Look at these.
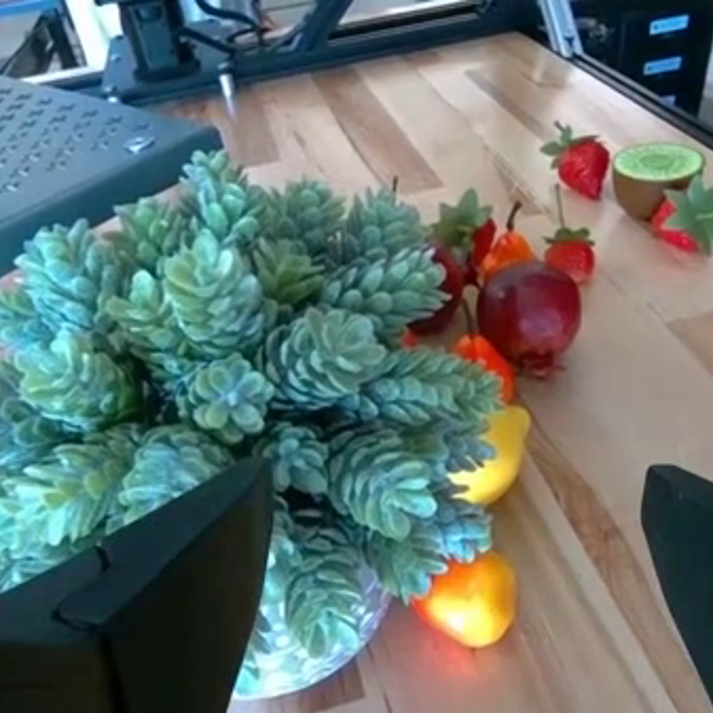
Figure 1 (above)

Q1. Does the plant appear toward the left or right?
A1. left

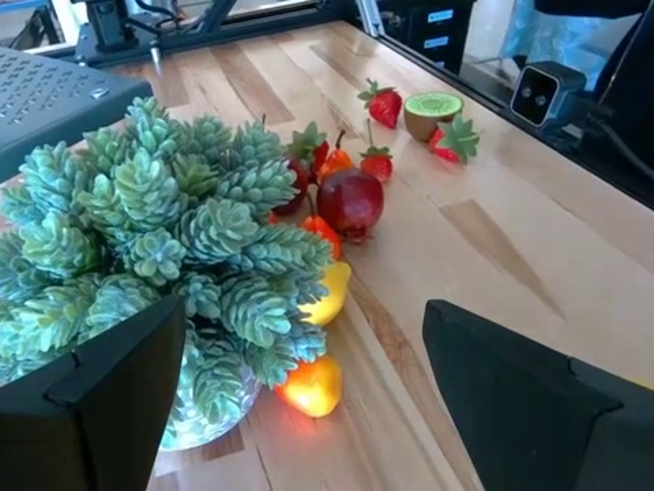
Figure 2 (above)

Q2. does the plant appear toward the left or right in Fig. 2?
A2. left

